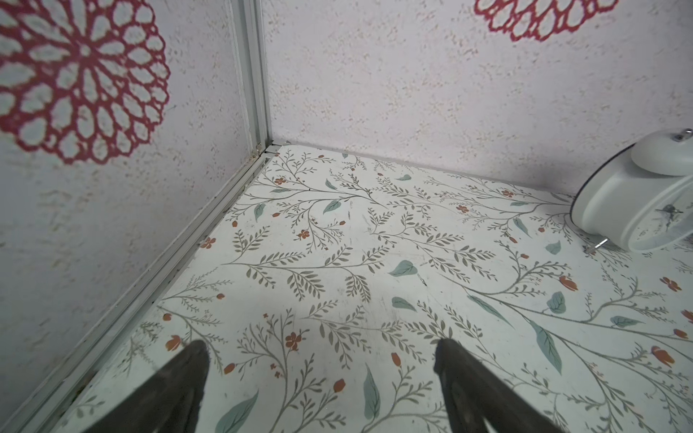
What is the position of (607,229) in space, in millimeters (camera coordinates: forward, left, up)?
(257, -296, -14)

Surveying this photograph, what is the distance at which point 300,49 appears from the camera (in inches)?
14.64

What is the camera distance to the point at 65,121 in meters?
0.197

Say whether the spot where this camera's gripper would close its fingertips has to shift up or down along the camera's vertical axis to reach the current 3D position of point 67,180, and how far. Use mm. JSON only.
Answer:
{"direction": "up", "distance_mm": 78}

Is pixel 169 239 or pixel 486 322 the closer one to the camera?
pixel 486 322

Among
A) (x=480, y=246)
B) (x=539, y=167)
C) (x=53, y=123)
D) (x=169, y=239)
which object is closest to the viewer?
(x=53, y=123)

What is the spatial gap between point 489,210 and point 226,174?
39.6cm

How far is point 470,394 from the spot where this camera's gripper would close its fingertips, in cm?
4.8

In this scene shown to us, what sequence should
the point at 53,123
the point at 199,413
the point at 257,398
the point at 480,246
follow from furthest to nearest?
the point at 480,246, the point at 53,123, the point at 257,398, the point at 199,413

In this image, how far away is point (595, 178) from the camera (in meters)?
0.257

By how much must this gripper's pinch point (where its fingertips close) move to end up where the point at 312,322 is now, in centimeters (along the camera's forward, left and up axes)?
(11.2, 1.6, -3.6)

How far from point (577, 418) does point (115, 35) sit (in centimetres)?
46.5

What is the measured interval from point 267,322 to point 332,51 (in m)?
0.356

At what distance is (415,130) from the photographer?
402 millimetres

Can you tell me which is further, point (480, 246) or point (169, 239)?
point (169, 239)

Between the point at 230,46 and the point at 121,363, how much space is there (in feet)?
1.246

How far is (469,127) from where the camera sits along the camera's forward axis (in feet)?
1.245

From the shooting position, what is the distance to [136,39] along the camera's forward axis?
0.774ft

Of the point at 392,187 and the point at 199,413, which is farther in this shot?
the point at 392,187

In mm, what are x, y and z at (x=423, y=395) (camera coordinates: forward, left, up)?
(173, -67, -121)

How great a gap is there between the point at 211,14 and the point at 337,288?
0.361 meters

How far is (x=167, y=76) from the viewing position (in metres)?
0.277

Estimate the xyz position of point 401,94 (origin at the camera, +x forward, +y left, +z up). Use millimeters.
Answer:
(375, -110, 175)

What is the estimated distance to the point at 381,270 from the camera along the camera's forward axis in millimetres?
245

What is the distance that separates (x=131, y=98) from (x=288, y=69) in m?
0.231

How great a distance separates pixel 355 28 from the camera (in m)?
0.337

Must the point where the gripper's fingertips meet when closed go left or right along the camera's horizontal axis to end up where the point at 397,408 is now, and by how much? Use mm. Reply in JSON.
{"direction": "right", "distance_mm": 47}
